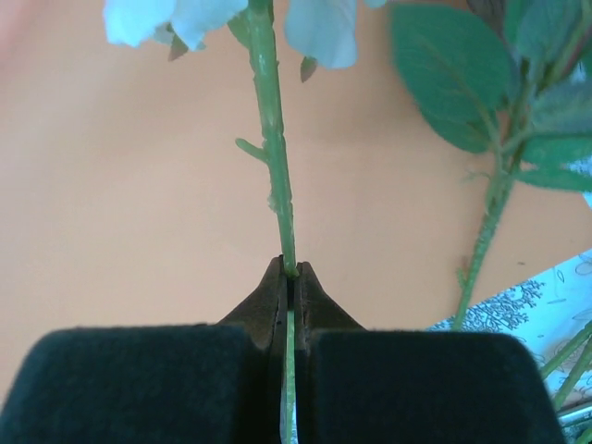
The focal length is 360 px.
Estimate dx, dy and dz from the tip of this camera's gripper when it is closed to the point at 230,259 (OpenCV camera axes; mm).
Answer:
(-38, 4, 69)

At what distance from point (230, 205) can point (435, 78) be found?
0.118 meters

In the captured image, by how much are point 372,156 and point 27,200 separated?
205 millimetres

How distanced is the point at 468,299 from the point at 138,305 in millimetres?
210

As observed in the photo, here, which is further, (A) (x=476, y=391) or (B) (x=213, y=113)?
(B) (x=213, y=113)

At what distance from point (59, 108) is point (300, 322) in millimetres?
182

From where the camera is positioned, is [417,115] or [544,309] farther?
[544,309]

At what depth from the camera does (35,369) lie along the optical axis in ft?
0.106

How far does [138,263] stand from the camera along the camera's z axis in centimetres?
22.9

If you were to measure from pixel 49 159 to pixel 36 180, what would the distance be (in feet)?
0.061

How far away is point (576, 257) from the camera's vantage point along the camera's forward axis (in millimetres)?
187

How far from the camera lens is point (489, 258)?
0.195 meters

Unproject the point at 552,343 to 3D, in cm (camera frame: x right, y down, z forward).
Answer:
(15.2, 7.3, 21.4)

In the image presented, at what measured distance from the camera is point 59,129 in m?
0.193

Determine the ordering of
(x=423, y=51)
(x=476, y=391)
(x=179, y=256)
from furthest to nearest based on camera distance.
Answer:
(x=179, y=256), (x=423, y=51), (x=476, y=391)

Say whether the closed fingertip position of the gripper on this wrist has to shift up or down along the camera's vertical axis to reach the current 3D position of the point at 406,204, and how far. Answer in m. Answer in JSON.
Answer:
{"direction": "up", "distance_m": 0.027}

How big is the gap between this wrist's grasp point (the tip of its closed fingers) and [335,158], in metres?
0.063

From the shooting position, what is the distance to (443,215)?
0.187 metres

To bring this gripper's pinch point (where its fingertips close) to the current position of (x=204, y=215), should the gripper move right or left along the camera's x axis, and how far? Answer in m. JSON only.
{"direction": "left", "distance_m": 0.051}

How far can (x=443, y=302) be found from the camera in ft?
0.693

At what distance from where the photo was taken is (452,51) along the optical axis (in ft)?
0.454

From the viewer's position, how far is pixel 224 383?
3.2cm

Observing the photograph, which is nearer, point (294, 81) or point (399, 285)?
point (294, 81)

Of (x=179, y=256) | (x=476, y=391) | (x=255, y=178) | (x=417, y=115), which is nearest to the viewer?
(x=476, y=391)

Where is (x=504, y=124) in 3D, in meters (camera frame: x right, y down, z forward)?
(0.086, -0.040, 0.150)

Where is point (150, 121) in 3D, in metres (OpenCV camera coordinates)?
(-0.075, -0.051, 0.185)

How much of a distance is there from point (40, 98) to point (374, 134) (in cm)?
17.2
